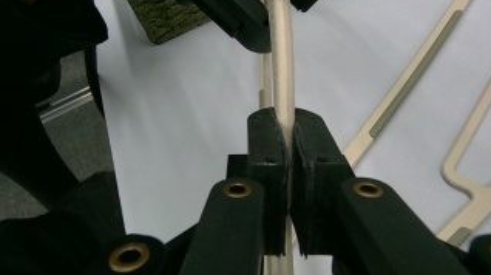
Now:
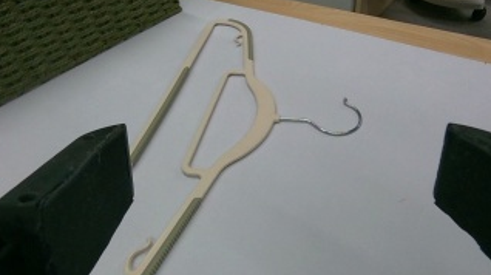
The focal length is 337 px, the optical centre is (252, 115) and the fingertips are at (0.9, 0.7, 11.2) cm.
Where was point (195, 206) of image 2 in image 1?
[462, 239]
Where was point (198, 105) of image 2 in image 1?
[472, 76]
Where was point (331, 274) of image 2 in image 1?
out of view
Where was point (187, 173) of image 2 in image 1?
[450, 182]
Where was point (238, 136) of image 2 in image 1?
out of view
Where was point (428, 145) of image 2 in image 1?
out of view
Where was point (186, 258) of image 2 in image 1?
out of view
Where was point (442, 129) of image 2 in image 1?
out of view
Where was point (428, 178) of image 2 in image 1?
out of view
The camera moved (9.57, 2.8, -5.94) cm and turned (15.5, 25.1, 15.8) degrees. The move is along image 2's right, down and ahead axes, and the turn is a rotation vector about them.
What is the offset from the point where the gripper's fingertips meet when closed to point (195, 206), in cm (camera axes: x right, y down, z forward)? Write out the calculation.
In image 1: (462, 239)
Lens distortion: small
With the camera's turn undone = (462, 239) rotated by (-15.5, -25.1, -15.8) degrees = (340, 280)
Shift in x = 340 - 195 = 145 px
Pixels from centre = 340 - 252 = 88 px
Depth = (focal length * move right - pixels from centre * move ahead) / shift = (337 * 9.57 - 88 * (-5.94)) / 145 = (3225.09 - (-522.72)) / 145 = 3747.81 / 145 = 25.8 cm
Right of the camera = (x - centre x) * depth / focal length = (195 - 252) * 25.8 / 337 = -4.4 cm
Down from the camera = (y - centre y) * depth / focal length = (206 - 115) * 25.8 / 337 = 7.0 cm
From the fingertips = (right, down, depth) - fingertips = (-4.4, 7.0, 25.8) - (0.9, 0.7, 11.2) = (-5.3, 6.3, 14.6) cm
Between the fingers? no
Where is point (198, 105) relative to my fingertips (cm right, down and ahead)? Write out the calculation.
In image 1: (472, 76)
Lens distortion: small
With the camera's turn undone = (472, 76) rotated by (-15.5, -25.1, -15.8) degrees = (296, 136)
Shift in x = 296 - 198 = 98 px
Pixels from centre = 296 - 252 = 44 px
Depth = (focal length * move right - pixels from centre * move ahead) / shift = (337 * 9.57 - 44 * (-5.94)) / 98 = (3225.09 - (-261.36)) / 98 = 3486.45 / 98 = 35.6 cm
Right of the camera = (x - centre x) * depth / focal length = (198 - 252) * 35.6 / 337 = -5.7 cm
Down from the camera = (y - centre y) * depth / focal length = (105 - 115) * 35.6 / 337 = -1.1 cm
From the fingertips = (right, down, depth) - fingertips = (-5.7, -1.1, 35.6) - (0.9, 0.7, 11.2) = (-6.6, -1.8, 24.4) cm
Between the fingers? no
